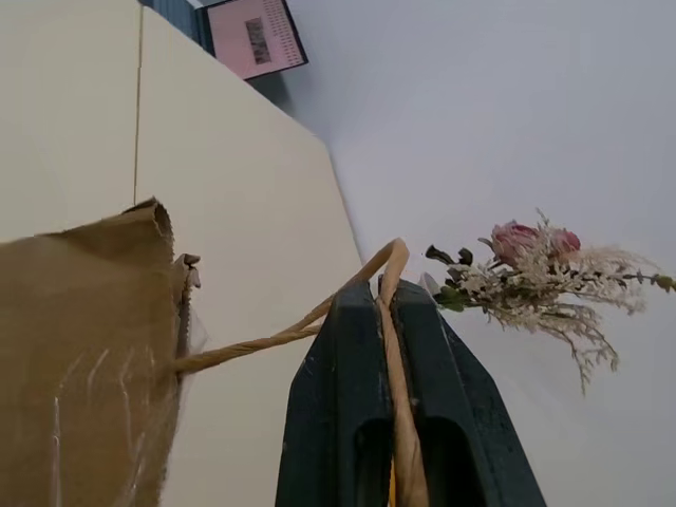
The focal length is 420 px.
Can you tell if the surface at [369, 335] is more than 0.2m away from the camera? Yes or no?
No
Checking: how far is the surface at [337, 177] from my camera right now, in meters? Leave out the unit.
0.827
Say the depth of the surface at [350, 324]. [meters] Leave out the unit.
0.073
between the surface at [477, 374] and the surface at [124, 180] which is further from camera
surface at [124, 180]
What distance is there between the surface at [337, 177] and the surface at [124, 180], in meters? Leave out the unit.
0.503
How far apart, point to point, are the surface at [145, 83] and the surface at [477, 374], in meters? Leave out the unit.
0.506
Find the distance between the surface at [402, 293] and the camera. [meters] Leave out the unit.
0.082
